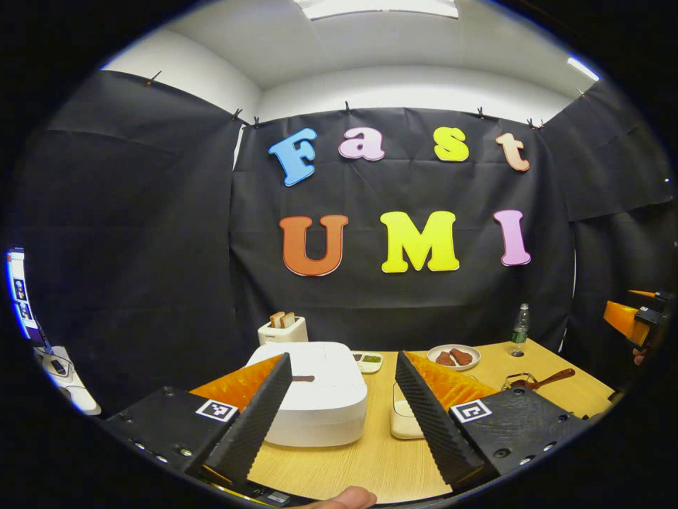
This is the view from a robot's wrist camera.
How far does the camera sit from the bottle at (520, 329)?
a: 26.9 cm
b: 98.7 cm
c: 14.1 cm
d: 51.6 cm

d

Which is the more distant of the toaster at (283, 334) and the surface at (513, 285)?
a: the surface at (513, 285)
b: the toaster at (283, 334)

a

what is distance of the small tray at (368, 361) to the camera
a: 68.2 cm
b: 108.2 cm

a

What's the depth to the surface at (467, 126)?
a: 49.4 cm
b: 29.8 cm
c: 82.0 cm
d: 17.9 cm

c

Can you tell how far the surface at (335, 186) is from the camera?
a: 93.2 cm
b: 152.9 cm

a

